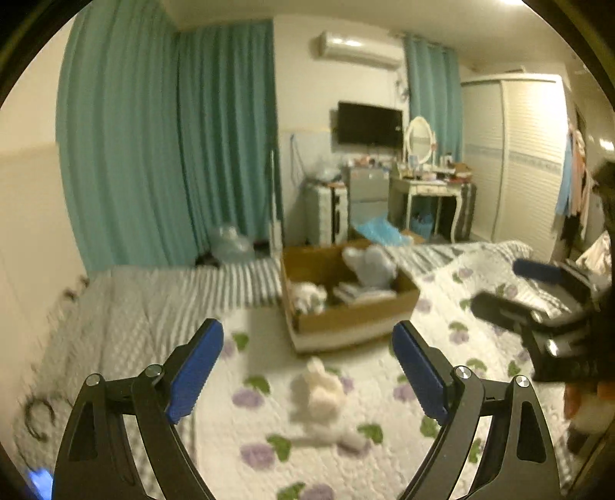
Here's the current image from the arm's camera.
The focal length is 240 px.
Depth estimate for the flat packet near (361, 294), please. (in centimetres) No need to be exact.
approximately 36 cm
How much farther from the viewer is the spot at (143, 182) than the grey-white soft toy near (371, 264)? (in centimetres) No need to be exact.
approximately 71 cm
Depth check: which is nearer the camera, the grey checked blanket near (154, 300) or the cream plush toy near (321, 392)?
the cream plush toy
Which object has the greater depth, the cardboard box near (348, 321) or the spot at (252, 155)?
the spot at (252, 155)
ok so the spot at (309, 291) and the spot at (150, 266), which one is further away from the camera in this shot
the spot at (150, 266)
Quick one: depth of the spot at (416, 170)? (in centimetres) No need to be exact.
approximately 207 cm
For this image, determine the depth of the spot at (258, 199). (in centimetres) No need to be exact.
approximately 219 cm
